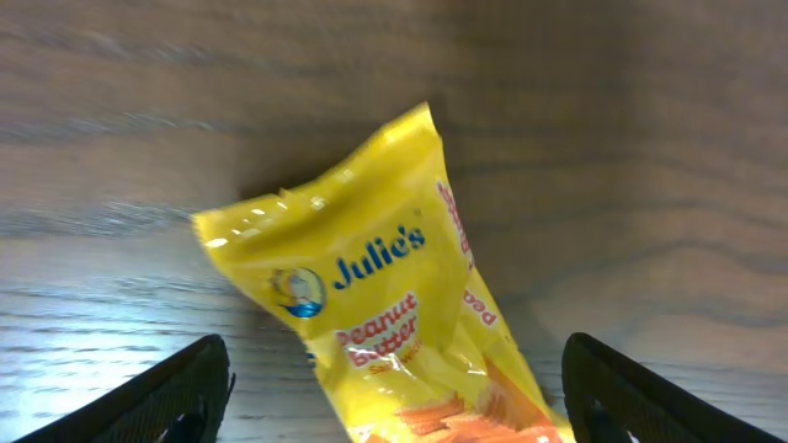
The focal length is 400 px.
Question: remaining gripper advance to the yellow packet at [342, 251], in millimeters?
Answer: 7

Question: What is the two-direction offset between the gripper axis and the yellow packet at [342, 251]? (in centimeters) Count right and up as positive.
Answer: [-1, 3]

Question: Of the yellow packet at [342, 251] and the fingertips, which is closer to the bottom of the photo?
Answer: the fingertips

